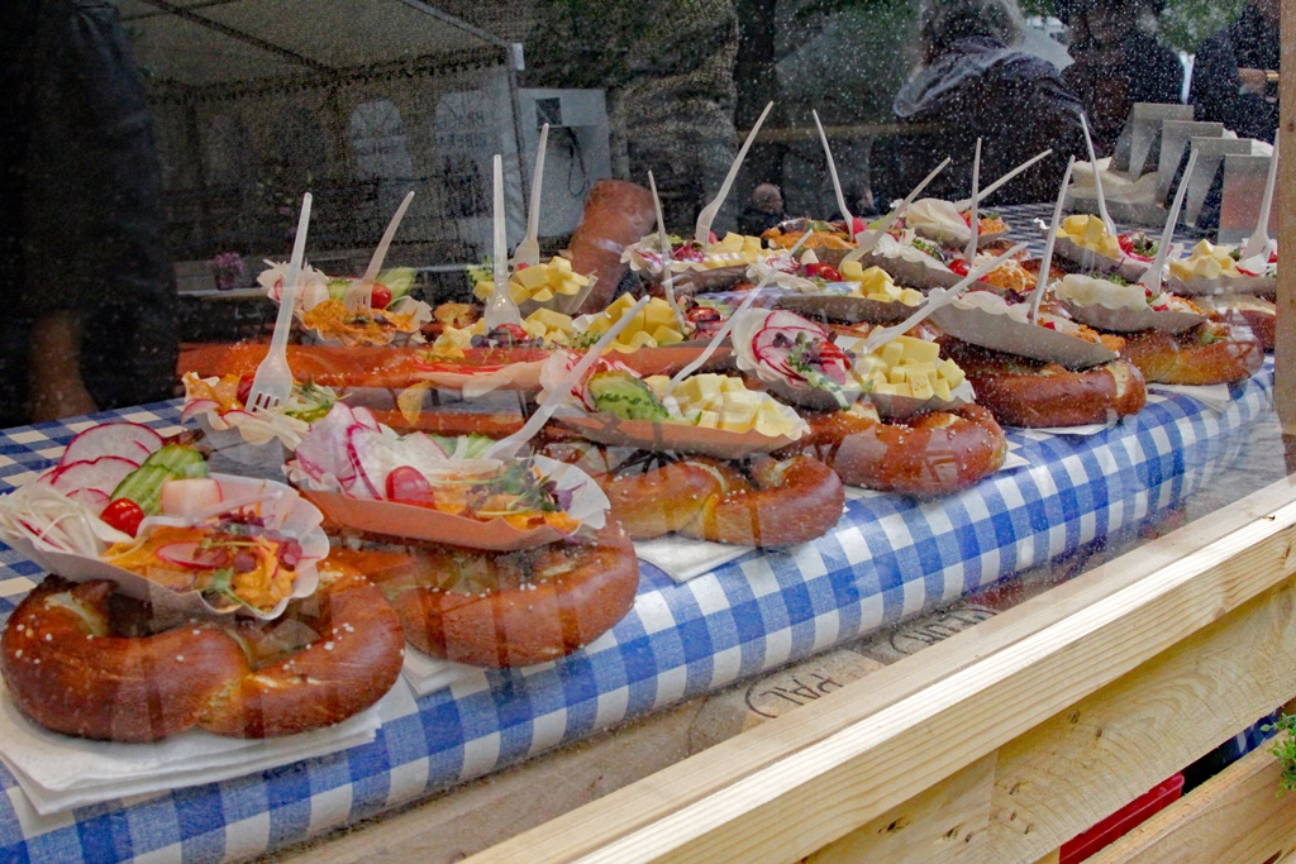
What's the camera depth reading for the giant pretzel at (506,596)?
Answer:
I'd estimate 99 centimetres.
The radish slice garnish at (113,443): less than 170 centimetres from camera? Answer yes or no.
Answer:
yes
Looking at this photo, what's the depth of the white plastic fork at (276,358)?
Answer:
Somewhere near 101 centimetres.
